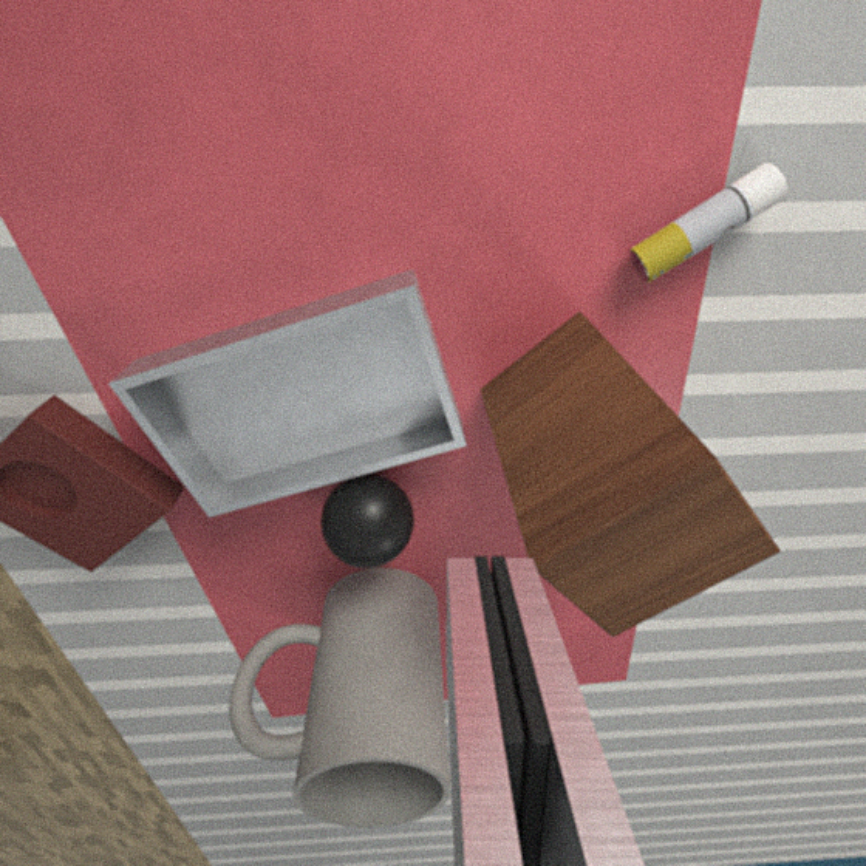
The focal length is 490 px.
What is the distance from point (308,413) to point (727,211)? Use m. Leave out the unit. 0.176
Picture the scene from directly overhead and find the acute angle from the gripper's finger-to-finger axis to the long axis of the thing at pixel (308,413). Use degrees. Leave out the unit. 17
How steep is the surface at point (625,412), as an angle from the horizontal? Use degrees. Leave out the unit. 90
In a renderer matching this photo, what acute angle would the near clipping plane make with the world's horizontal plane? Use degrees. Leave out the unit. 33
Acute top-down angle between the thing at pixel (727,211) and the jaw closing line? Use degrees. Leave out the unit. 34
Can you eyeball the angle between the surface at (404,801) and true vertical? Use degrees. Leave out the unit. 0
